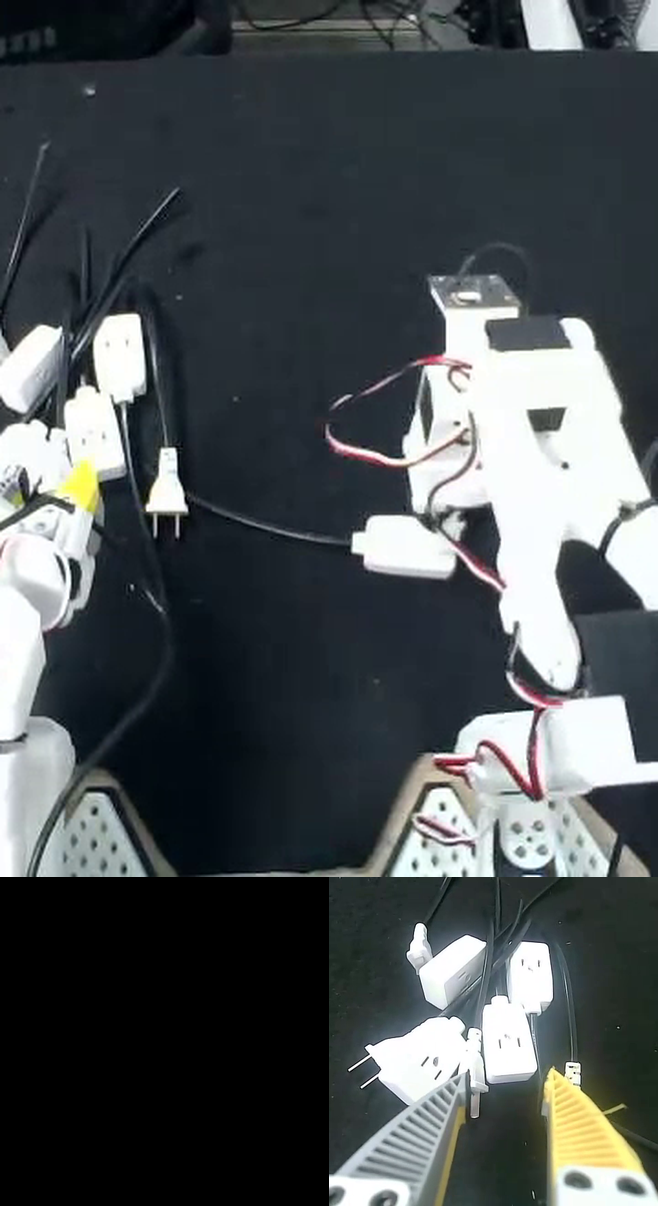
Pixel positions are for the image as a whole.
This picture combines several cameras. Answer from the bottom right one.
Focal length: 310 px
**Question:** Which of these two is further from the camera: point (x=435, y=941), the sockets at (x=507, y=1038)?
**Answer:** point (x=435, y=941)

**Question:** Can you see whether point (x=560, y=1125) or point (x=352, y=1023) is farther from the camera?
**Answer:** point (x=352, y=1023)

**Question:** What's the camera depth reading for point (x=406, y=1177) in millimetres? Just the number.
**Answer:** 79

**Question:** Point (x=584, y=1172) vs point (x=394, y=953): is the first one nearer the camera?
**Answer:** Yes

